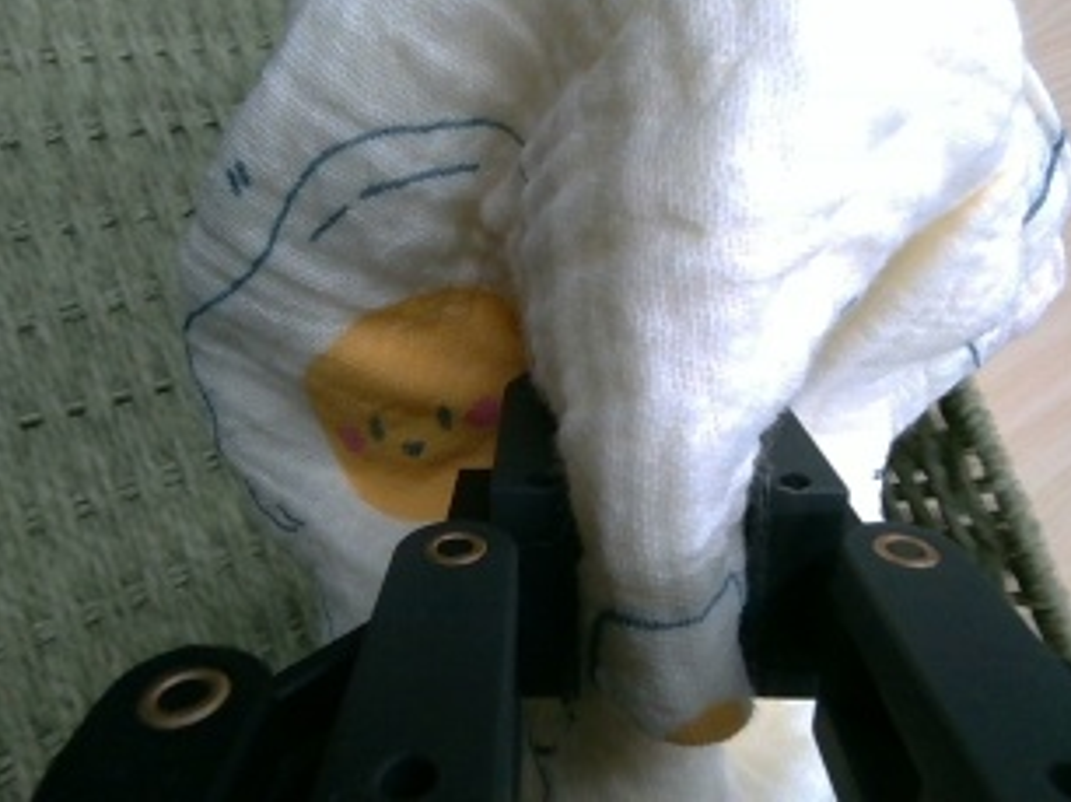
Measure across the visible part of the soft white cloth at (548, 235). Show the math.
Real size: about 9.9 cm
Opposite edges: (262, 73), (893, 430)
Apparent size = sqrt((893 - 262)^2 + (430 - 73)^2) = 725 px
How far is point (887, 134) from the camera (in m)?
0.078
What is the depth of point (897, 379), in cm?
10.9
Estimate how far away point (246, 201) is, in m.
0.095
